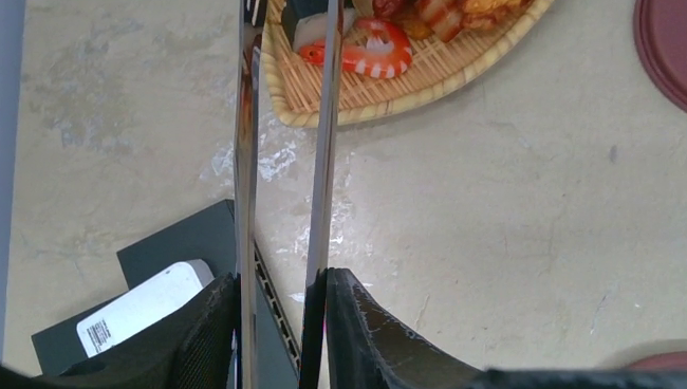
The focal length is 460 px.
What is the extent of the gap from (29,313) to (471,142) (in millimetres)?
393

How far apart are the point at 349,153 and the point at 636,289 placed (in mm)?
203

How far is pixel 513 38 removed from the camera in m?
0.290

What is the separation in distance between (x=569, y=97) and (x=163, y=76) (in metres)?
0.302

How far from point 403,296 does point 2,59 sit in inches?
16.17

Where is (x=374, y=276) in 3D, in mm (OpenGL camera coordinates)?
(21, -58, -325)

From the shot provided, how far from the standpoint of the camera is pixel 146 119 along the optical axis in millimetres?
365

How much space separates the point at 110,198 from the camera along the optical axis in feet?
1.205

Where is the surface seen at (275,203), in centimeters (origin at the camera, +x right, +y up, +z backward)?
(-5.2, -0.7, -34.1)

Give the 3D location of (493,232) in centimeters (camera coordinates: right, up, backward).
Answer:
(9.9, -2.5, -31.2)

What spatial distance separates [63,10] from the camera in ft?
1.268

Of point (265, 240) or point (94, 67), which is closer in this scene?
point (265, 240)

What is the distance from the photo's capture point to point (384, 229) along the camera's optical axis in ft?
1.067

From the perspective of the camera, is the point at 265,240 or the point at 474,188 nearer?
the point at 474,188

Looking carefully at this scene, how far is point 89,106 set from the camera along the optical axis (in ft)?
1.234

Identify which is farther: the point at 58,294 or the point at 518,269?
the point at 58,294

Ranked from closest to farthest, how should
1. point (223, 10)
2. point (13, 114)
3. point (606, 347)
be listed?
1. point (606, 347)
2. point (223, 10)
3. point (13, 114)

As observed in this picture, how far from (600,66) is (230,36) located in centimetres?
26.3

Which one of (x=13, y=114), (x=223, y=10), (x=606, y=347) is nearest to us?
(x=606, y=347)

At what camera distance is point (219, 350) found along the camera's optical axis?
0.350ft

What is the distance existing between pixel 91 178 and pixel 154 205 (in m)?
0.067

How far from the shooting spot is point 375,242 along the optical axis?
0.326m

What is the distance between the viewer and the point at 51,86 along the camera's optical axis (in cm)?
38.5
